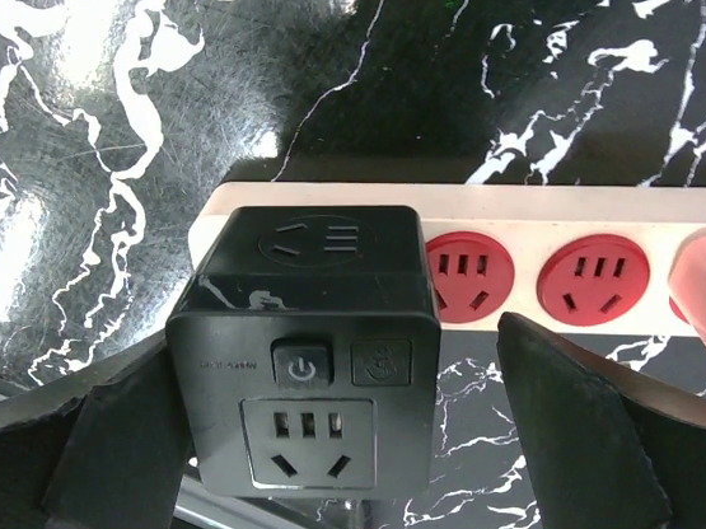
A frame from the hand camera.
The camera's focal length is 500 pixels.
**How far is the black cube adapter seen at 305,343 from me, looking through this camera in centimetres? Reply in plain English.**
The distance between the camera and the black cube adapter seen at 305,343 comes out to 10 cm.

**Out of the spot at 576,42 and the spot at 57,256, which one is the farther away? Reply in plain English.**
Between the spot at 576,42 and the spot at 57,256, the one lying at greater depth is the spot at 57,256.

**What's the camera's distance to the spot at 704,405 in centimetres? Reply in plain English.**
Along the camera's viewing axis, the spot at 704,405 is 8 cm out.

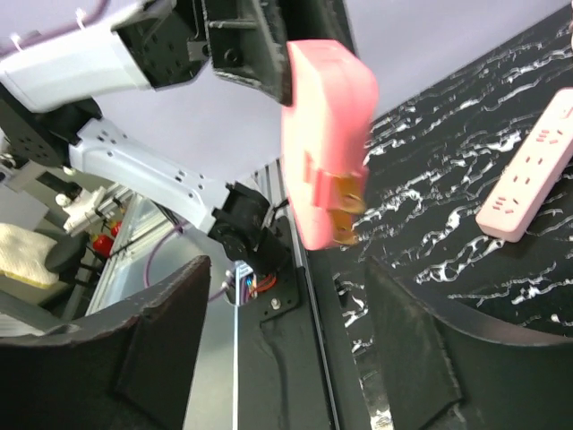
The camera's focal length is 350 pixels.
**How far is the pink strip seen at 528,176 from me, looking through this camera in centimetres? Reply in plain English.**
The distance between the camera and the pink strip seen at 528,176 comes out to 38 cm.

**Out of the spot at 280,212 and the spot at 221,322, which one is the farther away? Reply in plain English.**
Between the spot at 280,212 and the spot at 221,322, the one lying at greater depth is the spot at 280,212.

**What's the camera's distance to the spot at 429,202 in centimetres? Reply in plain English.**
Along the camera's viewing axis, the spot at 429,202 is 48 cm out.

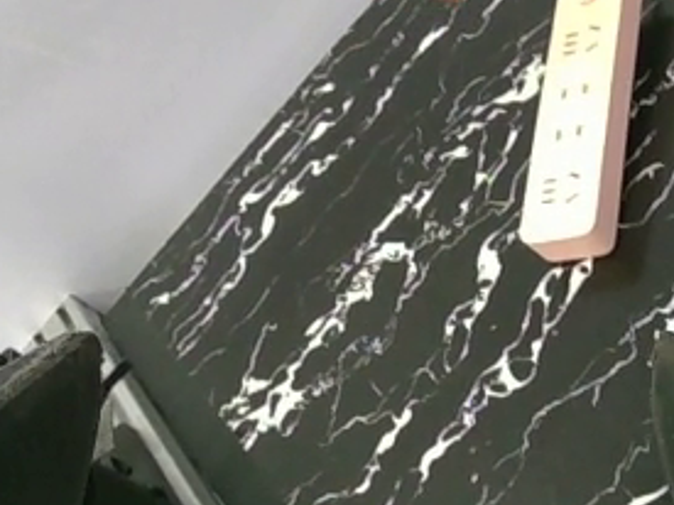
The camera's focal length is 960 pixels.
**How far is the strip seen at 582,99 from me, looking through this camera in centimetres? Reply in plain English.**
The distance between the camera and the strip seen at 582,99 comes out to 51 cm.

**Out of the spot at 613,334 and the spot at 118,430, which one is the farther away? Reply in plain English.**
Between the spot at 613,334 and the spot at 118,430, the one lying at greater depth is the spot at 118,430.

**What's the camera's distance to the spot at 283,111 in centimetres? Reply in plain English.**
Along the camera's viewing axis, the spot at 283,111 is 80 cm out.

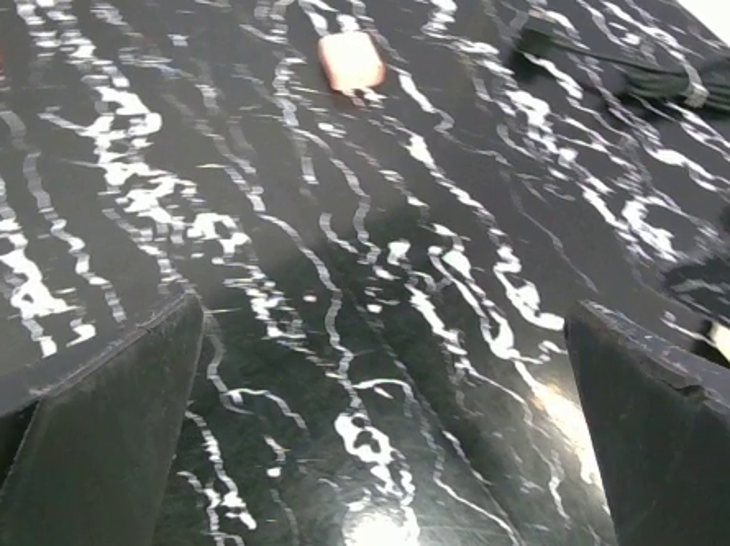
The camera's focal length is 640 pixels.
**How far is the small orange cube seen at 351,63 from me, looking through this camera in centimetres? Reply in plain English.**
The distance between the camera and the small orange cube seen at 351,63 comes out to 57 cm.

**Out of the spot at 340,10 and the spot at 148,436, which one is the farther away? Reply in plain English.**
Between the spot at 340,10 and the spot at 148,436, the one lying at greater depth is the spot at 340,10.

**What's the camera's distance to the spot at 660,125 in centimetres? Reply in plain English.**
Along the camera's viewing axis, the spot at 660,125 is 60 cm out.

